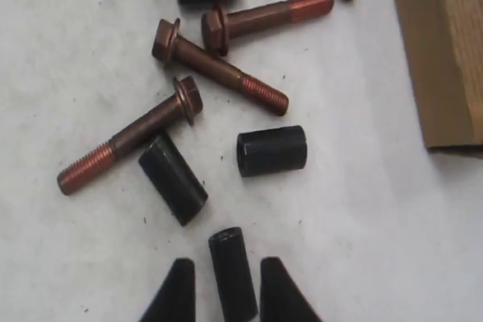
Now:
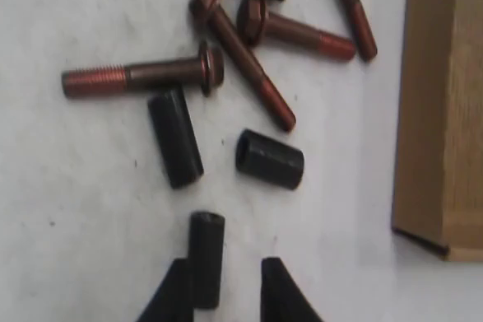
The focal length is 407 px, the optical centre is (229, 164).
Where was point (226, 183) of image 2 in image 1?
[239, 191]
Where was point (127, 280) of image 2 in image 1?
out of view
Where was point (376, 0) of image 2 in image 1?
out of view
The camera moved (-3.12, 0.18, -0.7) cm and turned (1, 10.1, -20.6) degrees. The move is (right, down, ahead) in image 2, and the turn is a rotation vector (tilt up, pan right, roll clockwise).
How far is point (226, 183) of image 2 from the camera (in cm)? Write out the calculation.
Match in image 1: (239, 191)
Lens distortion: small
With the camera's turn undone = (239, 191) rotated by (-1, -10.1, 20.6) degrees = (157, 187)
Shift in x = 157 - 226 = -69 px
Pixels from centre = 157 - 229 = -72 px
Depth = (focal length · move right - pixels from centre · move ahead) / shift = (407 · (-3.12) - (-72) · (-0.7)) / (-69) = (-1269.84 - 50.4) / (-69) = -1320.24 / (-69) = 19.1 cm
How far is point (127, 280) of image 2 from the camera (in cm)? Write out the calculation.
Match in image 1: out of view, so can't triangulate
Estimated depth ≈ 17.6 cm
